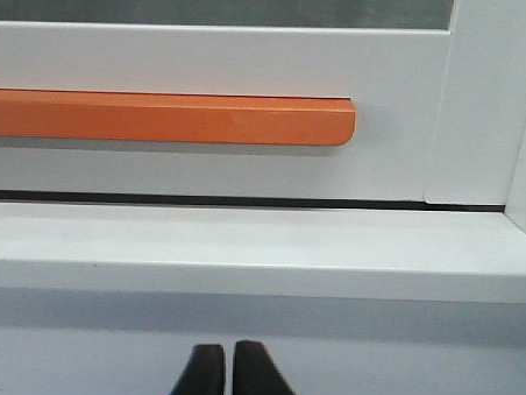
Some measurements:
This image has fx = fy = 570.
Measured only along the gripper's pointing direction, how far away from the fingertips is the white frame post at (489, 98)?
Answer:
~24.3cm
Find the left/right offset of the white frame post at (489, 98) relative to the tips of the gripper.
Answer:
15.6cm to the right
